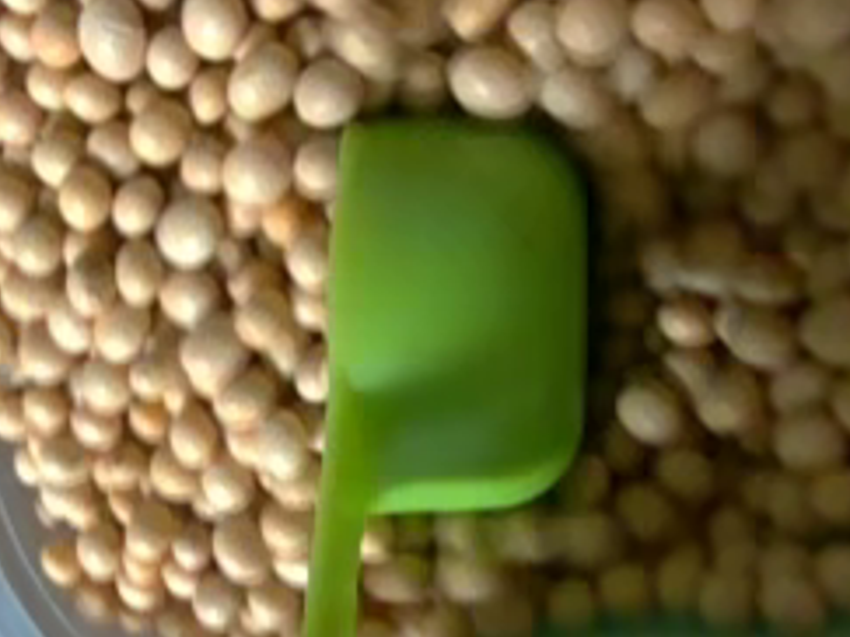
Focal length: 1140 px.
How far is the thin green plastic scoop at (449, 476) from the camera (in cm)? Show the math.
True span ~ 2.2 cm
Edges: (325, 467), (551, 484)
Apparent span = sqrt((551 - 325)**2 + (484 - 467)**2) = 227 px
Distance = focal length * true span / apparent span = 1140 * 2.2 / 227 = 11.0 cm
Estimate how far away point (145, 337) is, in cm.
12.9
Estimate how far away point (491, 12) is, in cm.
10.3
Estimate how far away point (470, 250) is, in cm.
10.6
